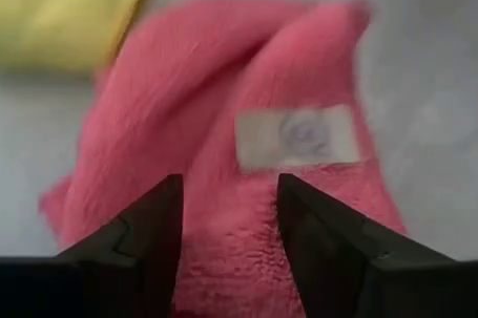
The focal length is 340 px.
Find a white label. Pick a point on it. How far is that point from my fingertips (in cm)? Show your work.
Where the fingertips would meet: pixel (234, 192), depth ≈ 11.0 cm
White label: pixel (297, 136), depth ≈ 12.1 cm
Ahead = object depth − fingertip depth = 12.1 − 11.0 = 1.1 cm
Right of the fingertips ≈ 2.4 cm
Down from the fingertips ≈ -1.8 cm
Distance = √(ahead² + right² + down²) = √(1.1² + 2.4² + (-1.8)²) = 3.2 cm
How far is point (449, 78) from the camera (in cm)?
16.4
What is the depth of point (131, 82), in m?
0.126
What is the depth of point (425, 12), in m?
0.176
